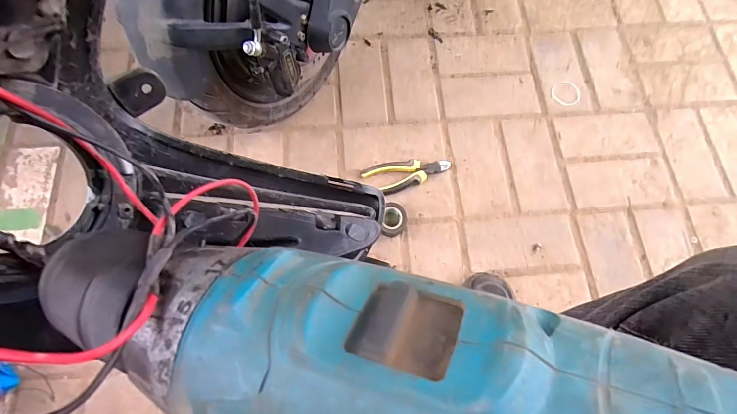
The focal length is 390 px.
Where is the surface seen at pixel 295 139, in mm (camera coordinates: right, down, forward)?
(-132, -123, 707)

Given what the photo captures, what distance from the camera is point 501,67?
2.534ft

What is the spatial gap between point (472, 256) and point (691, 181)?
430mm

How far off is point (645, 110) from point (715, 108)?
0.14 meters

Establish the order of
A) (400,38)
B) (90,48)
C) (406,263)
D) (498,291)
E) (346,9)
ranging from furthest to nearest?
(400,38) > (406,263) > (498,291) > (346,9) > (90,48)

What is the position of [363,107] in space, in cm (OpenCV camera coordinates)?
(-0.9, -18.8, 73.7)

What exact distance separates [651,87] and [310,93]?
0.66m

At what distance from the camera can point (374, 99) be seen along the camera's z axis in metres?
0.74

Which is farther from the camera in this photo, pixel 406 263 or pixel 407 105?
pixel 407 105

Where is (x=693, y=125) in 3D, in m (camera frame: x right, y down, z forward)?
(0.617, -0.154, 0.740)

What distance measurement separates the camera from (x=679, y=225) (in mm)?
668

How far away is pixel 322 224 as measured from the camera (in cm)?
19.3

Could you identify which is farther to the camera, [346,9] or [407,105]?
[407,105]

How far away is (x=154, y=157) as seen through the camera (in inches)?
7.44

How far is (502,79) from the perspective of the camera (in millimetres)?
764

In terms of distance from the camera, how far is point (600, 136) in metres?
0.73

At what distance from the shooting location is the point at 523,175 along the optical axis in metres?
0.70

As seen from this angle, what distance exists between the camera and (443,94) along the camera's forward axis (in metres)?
0.75

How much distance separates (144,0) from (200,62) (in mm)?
78

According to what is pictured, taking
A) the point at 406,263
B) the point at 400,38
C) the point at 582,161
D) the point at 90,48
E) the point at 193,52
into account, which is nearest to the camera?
the point at 90,48

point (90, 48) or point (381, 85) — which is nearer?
point (90, 48)

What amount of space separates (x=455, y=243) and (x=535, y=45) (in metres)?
0.45

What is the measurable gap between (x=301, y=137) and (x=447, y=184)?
0.28 metres
